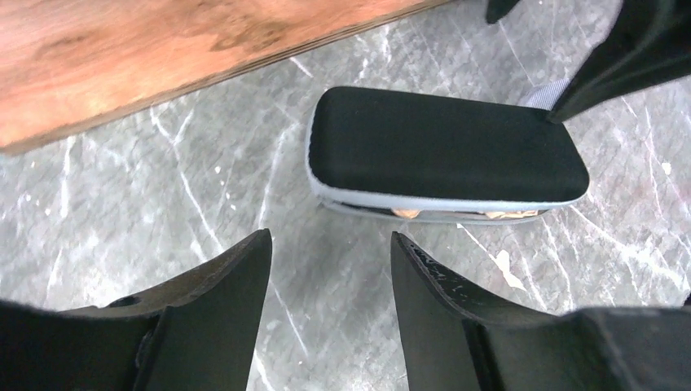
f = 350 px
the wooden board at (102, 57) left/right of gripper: left
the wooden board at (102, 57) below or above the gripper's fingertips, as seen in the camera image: above
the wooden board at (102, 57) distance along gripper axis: 14.7 centimeters
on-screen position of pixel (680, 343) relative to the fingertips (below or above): below
